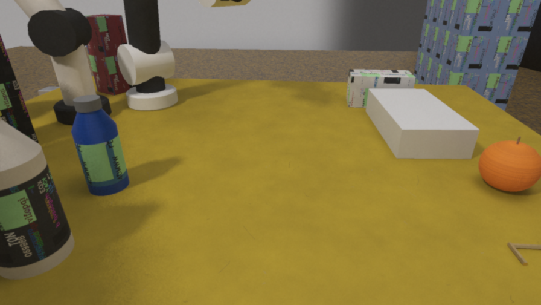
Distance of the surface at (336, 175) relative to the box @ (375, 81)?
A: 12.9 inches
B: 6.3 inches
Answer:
A
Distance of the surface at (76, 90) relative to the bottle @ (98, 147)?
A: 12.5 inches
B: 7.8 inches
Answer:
A
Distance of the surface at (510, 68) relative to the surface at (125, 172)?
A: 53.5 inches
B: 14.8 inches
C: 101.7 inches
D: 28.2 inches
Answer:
A
